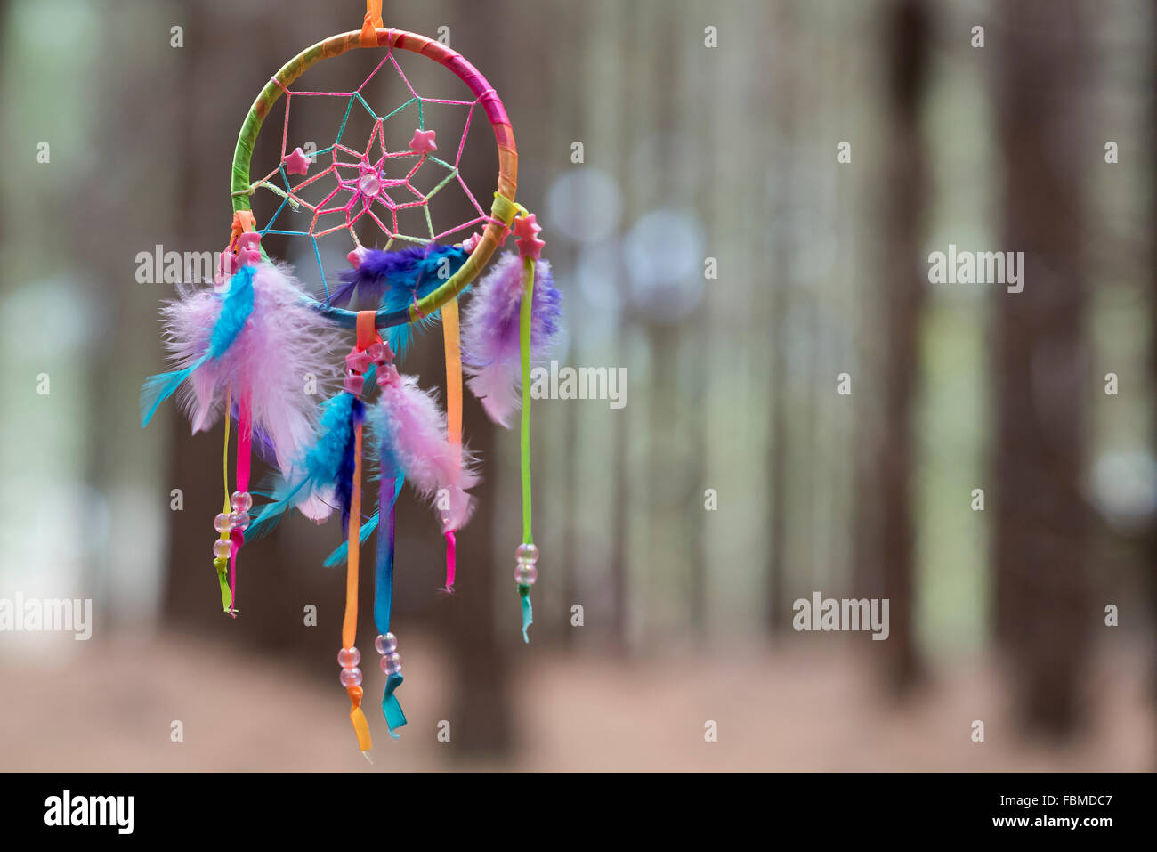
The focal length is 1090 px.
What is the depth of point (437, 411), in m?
0.41
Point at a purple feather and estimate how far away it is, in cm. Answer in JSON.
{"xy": [259, 363], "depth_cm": 40.0}
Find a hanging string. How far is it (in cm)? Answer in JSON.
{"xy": [451, 409], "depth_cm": 41.7}
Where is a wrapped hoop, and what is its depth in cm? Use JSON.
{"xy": [496, 122], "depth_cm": 40.5}
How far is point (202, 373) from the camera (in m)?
0.41
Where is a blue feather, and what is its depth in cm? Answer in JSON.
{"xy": [216, 343], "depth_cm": 39.8}
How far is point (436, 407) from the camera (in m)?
0.42
